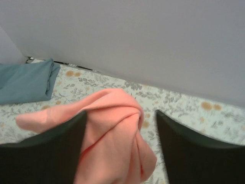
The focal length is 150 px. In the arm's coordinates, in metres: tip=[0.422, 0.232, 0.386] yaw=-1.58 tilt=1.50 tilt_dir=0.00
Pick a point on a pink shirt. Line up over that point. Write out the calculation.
Pink shirt: at (111, 142)
Going straight down, the gripper lands at: (121, 112)
Error right in the image: about -0.008 m
Error up in the image: about -0.028 m
Image right, in the arm's axes = (cos(yaw), sin(yaw)) = (cos(-1.58), sin(-1.58)) = (-0.009, -1.000)
Image up, in the arm's axes = (-sin(yaw), cos(yaw)) = (1.000, -0.009)
Move = error right * image right + error up * image up = -0.008 * (-0.009, -1.000) + (-0.028) * (1.000, -0.009) = (-0.028, 0.008) m
Target = tip + move = (0.422, 0.232) + (-0.028, 0.008) = (0.394, 0.240) m
Length of the move = sqrt((-0.028)^2 + 0.008^2) = 0.029 m
Lined up before moving (within 0.02 m)? 0.029 >= 0.02, so no
